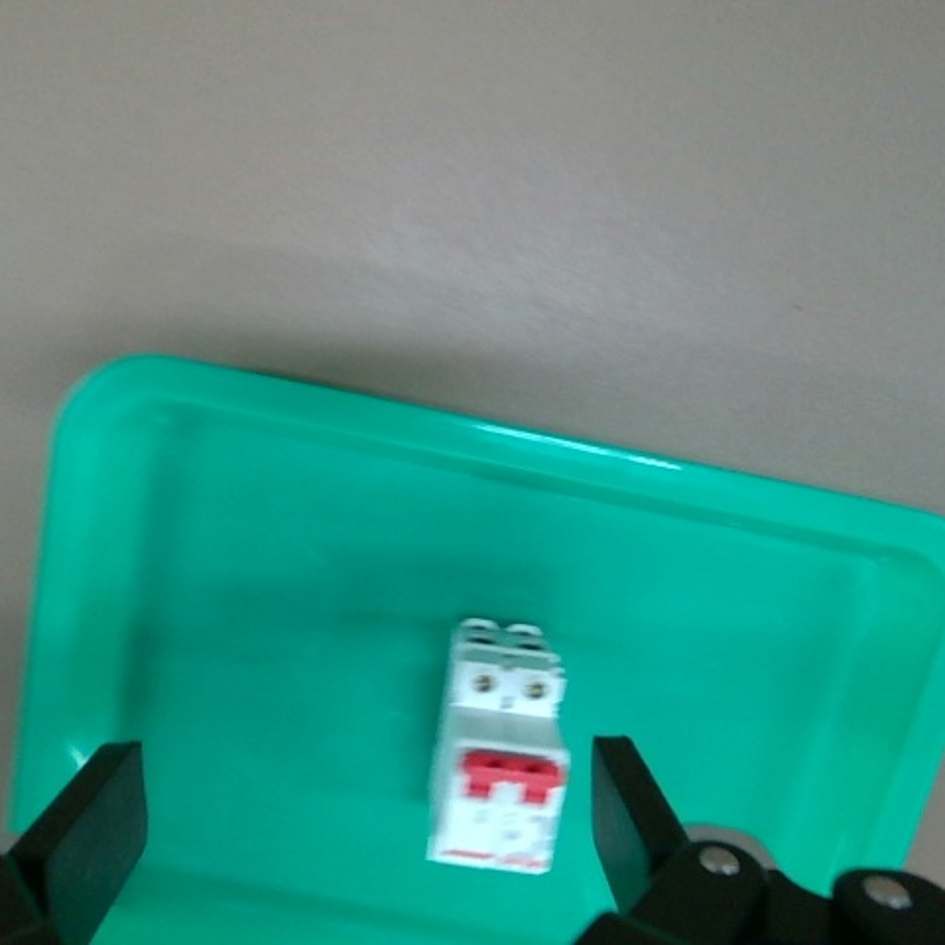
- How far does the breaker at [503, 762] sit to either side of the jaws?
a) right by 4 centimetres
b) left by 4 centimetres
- a
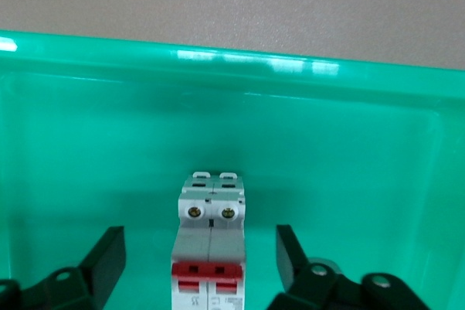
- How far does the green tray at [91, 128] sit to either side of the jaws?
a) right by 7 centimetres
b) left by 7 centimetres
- b
